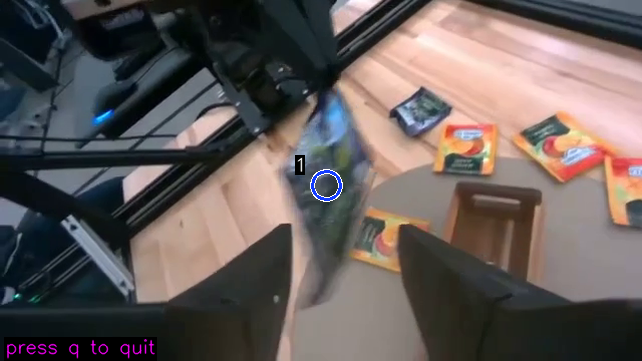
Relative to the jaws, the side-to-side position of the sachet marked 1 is 0.8 centimeters left.
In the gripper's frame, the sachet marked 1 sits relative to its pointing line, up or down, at 1.3 centimeters up.
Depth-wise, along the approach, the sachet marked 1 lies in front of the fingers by 1.4 centimeters.
